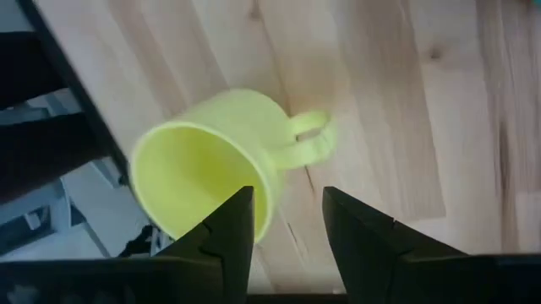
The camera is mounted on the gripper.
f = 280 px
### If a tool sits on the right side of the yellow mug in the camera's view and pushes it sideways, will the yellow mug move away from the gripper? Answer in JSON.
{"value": "yes"}

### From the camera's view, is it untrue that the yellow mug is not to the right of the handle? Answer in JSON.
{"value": "no"}

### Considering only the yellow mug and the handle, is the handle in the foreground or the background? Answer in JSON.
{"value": "the foreground"}

